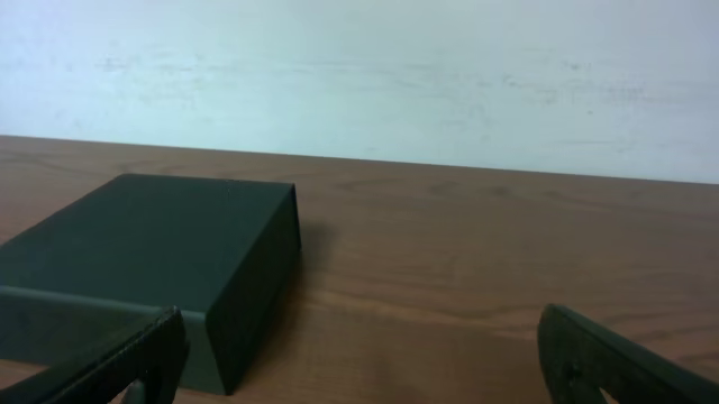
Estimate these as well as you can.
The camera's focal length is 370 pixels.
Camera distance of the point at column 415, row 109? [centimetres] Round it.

59 cm.

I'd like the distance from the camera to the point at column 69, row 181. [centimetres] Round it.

57 cm.

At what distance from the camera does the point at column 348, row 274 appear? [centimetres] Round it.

38 cm.

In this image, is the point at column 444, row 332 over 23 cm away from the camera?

Yes.

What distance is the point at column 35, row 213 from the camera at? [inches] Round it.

19 in.

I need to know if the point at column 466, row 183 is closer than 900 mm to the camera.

Yes.

